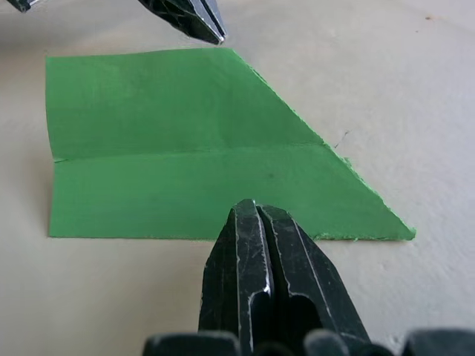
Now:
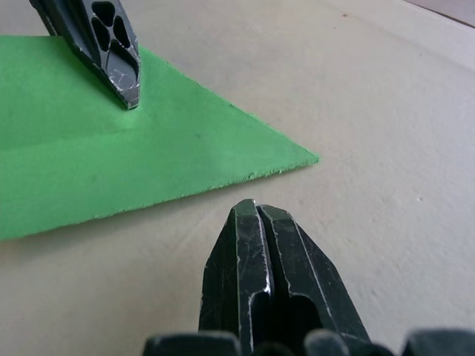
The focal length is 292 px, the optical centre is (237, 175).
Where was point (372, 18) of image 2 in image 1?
[461, 19]
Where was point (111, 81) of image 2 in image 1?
moved
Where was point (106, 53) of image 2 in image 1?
moved
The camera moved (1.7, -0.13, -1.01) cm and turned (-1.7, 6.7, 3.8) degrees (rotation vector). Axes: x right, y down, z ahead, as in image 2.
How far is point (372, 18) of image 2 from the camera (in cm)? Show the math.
In image 1: (461, 19)
Lens distortion: small
With the camera's turn undone = (461, 19) rotated by (1.7, -6.7, -3.8) degrees = (404, 7)
Parallax in x = 404 − 372 = 32 px
Pixels from centre = 404 − 237 = 167 px
Depth = (focal length × move right − pixels from centre × move ahead) / parallax = (292 × 1.7 − 167 × (-1.01)) / 32 = (496.4 − (-168.67)) / 32 = 665.07 / 32 = 20.8 cm
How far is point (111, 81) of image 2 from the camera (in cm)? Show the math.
In image 1: it moved, so can't triangulate
Estimated depth ≈ 13.7 cm
